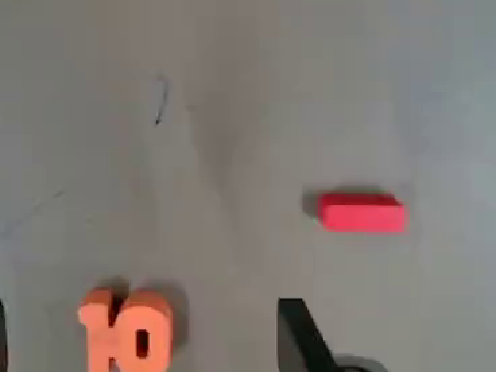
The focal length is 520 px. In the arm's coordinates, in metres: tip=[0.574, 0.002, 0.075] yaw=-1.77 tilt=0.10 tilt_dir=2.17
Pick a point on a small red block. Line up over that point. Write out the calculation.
Small red block: at (344, 212)
Where the gripper would land: (166, 221)
Gap right in the picture ≈ 0.073 m
Gap up in the picture ≈ 0.010 m
Picture right, in the arm's axes = (cos(yaw), sin(yaw)) = (cos(-1.77), sin(-1.77)) = (-0.198, -0.980)
Picture up, in the arm's axes = (-sin(yaw), cos(yaw)) = (0.980, -0.198)
Move = gap right × picture right + gap up × picture up = 0.073 × (-0.198, -0.980) + 0.010 × (0.980, -0.198) = (-0.005, -0.074) m
Target = tip + move = (0.574, 0.002) + (-0.005, -0.074) = (0.569, -0.072) m
Length of the move = √((-0.005)² + (-0.074)²) = 0.074 m
Already lined up (within 0.02 m)? 0.074 ≥ 0.02, so no
